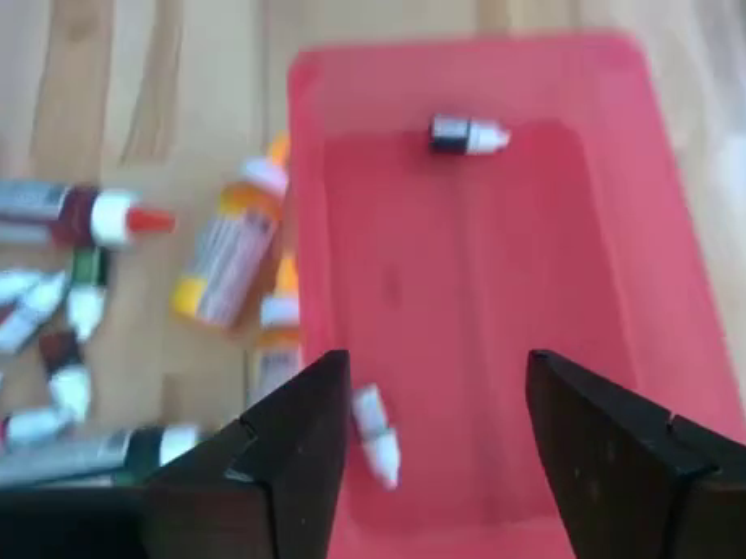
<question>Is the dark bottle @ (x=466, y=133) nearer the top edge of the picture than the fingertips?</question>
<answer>yes</answer>
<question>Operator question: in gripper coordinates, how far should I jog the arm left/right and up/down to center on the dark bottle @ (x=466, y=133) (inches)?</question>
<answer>right: 1.1 in, up: 1.3 in</answer>
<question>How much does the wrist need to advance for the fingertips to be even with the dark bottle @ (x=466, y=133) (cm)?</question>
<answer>22.7 cm</answer>
